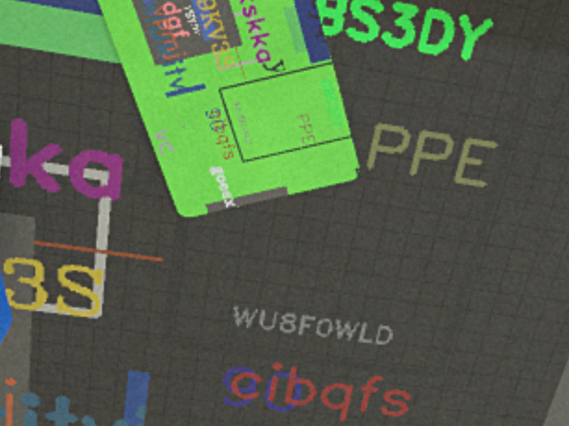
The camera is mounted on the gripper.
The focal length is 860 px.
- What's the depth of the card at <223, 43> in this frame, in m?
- 0.228 m
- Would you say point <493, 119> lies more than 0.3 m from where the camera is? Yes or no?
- No
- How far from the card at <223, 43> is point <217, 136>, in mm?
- 27 mm
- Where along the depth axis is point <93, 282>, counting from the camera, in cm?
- 26.6 cm
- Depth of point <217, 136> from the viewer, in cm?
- 24.1 cm
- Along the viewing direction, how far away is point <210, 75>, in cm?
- 23.2 cm
